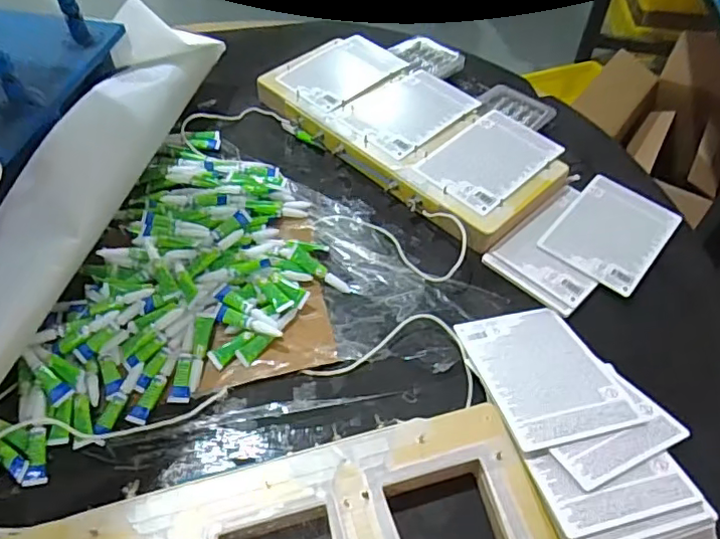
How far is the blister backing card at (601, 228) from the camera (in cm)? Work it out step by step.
Endpoints: (566, 207), (656, 258)
Real size: about 12.5 cm
Size in the image = sqrt((656 - 566)^2 + (258 - 207)^2) = 103 px
Focal length: about 570 px
Distance = focal length * real size / size in the image = 570 * 12.5 / 103 = 69.2 cm
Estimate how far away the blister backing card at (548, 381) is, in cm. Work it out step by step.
Endpoints: (453, 327), (643, 420)
Real size: about 20.3 cm
Size in the image = sqrt((643 - 453)^2 + (420 - 327)^2) = 212 px
Distance = focal length * real size / size in the image = 570 * 20.3 / 212 = 54.6 cm
